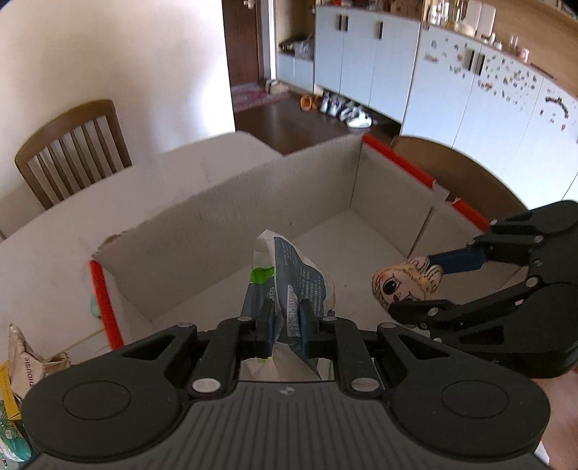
Guess how far pixel (129, 330) is from the lens. In millimeters, please. -> 148
How far is pixel (282, 87) from where the picture was taken in millimeters? -> 2434
Pixel (333, 174) and pixel (118, 394): which of them is farther from the lens? -> pixel (333, 174)
What margin of depth does pixel (381, 30) have over pixel (215, 277) in millimeters? -> 1089
Camera-to-pixel (223, 205) range in millimeters? -> 216
